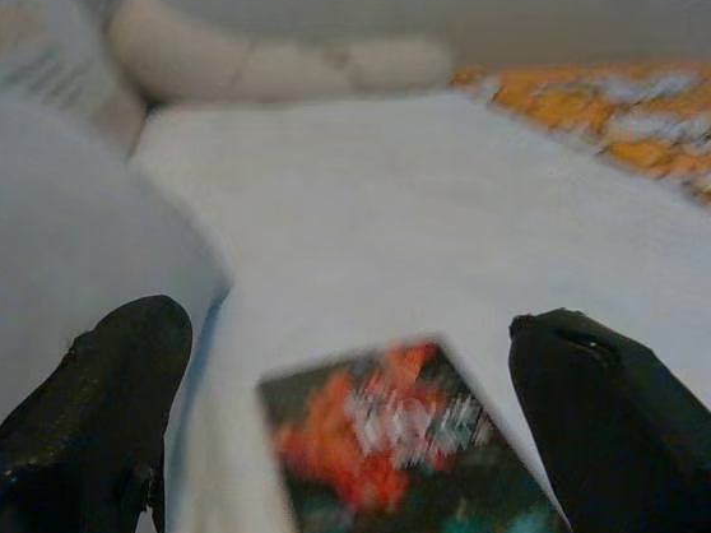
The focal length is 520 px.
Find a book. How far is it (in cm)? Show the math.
Pixel: (405, 480)
Edge pixels: (297, 525), (520, 461)
Span in the image = √((520 − 297)² + (525 − 461)²) = 232 px
Actual span ≈ 14.2 cm
Distance = focal length × actual span ÷ span in the image = 520 × 14.2 ÷ 232 = 31.8 cm
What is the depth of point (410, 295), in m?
0.489
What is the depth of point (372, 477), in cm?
31.4
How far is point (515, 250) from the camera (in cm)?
56.4
